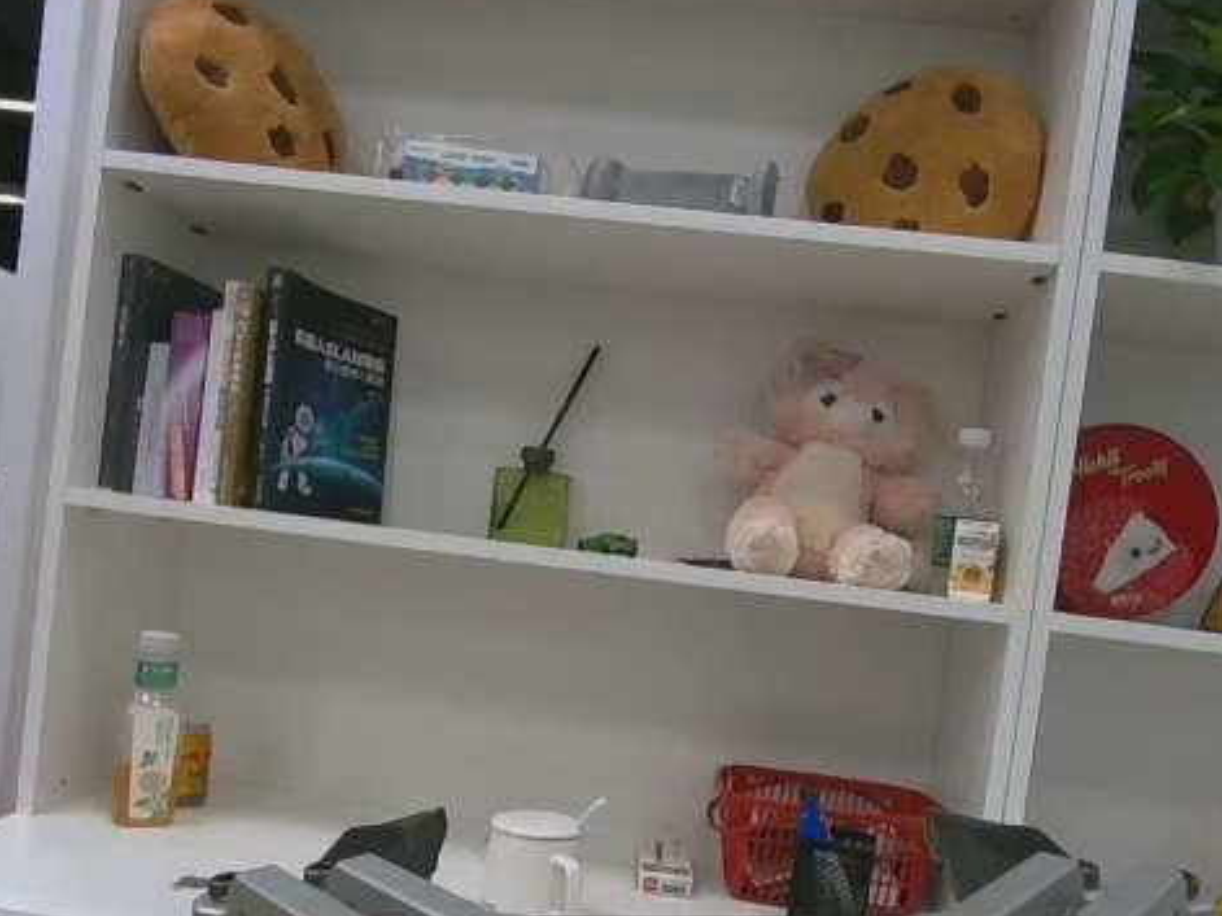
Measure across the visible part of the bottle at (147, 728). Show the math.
Actual size ≈ 20.1 cm
Opposite edges: (140, 824), (155, 630)
Apparent size = √((155 − 140)² + (824 − 630)²) = 195 px
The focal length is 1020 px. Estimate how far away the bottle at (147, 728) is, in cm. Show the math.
Distance = focal length × actual size ÷ apparent size = 1020 × 20.1 ÷ 195 = 105.1 cm
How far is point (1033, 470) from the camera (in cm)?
96.3
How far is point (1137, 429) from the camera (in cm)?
110.9
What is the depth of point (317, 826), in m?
1.131
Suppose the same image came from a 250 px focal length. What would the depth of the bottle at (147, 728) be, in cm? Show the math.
Distance = focal length × actual size ÷ apparent size = 250 × 20.1 ÷ 195 = 25.8 cm
